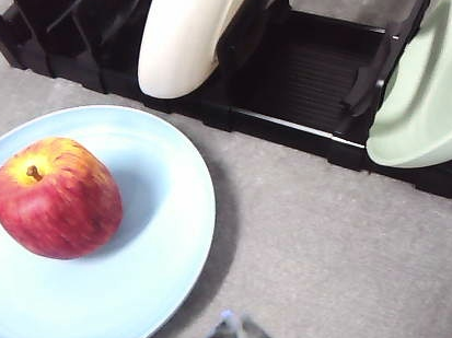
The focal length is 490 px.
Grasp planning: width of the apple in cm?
7.4 centimeters
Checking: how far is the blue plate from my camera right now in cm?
31.8 centimeters
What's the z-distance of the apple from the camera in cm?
27.7 centimeters
